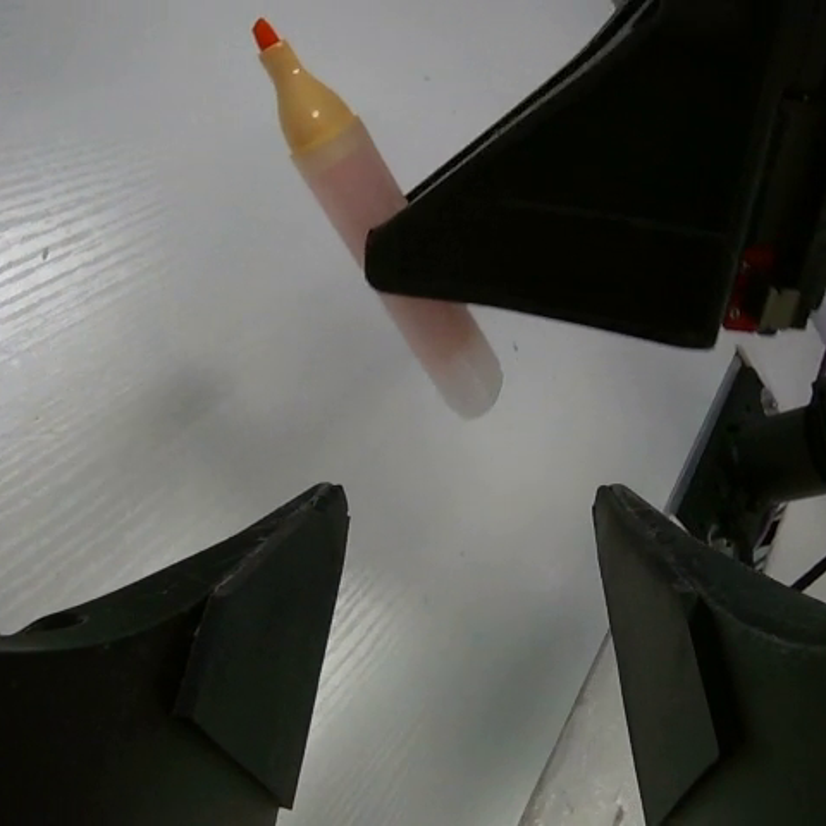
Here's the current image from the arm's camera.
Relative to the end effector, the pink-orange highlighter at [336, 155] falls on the left.
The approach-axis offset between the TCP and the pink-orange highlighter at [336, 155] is 6.1 cm.
